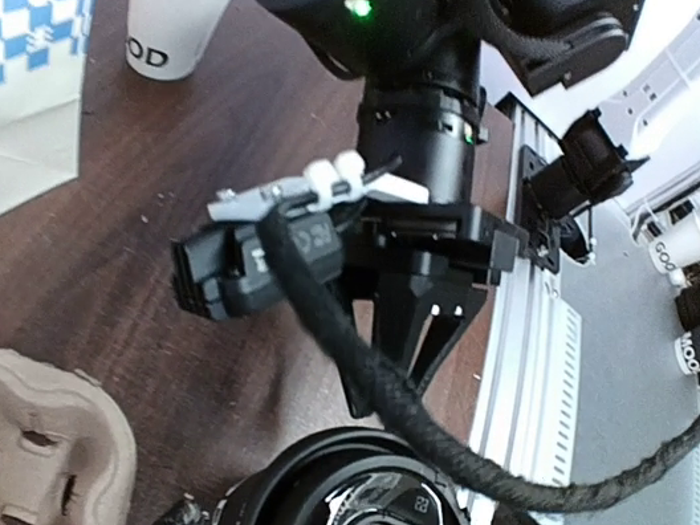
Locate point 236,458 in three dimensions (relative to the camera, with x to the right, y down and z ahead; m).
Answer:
(-0.063, 0.108, 0.227)

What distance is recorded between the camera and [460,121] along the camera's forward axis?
0.186 meters

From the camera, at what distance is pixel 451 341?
208 millimetres

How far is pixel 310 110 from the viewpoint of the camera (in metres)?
0.391

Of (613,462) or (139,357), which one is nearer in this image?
(139,357)

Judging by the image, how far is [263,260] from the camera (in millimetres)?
125

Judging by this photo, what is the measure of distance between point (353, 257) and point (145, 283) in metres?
0.138

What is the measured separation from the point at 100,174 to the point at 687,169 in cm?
79.9

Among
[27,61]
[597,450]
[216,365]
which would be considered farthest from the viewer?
[597,450]

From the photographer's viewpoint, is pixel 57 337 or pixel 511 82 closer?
pixel 57 337

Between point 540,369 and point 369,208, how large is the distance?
0.940 ft

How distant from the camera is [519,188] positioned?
0.507m

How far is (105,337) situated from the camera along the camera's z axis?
221 millimetres

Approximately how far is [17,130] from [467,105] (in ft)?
0.729

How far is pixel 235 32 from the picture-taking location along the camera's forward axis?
397 millimetres

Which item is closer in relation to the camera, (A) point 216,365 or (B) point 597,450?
(A) point 216,365

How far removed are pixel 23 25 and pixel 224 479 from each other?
24.3 cm

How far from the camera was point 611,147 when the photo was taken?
0.385 meters

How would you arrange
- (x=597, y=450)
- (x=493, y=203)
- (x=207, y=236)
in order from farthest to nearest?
1. (x=493, y=203)
2. (x=597, y=450)
3. (x=207, y=236)

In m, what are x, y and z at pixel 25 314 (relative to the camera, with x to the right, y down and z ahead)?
(-0.180, 0.026, 0.202)

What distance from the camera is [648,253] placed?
66.7 centimetres

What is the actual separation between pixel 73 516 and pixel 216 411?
10.0 cm

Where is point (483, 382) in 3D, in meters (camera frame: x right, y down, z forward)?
(0.109, 0.096, 0.342)
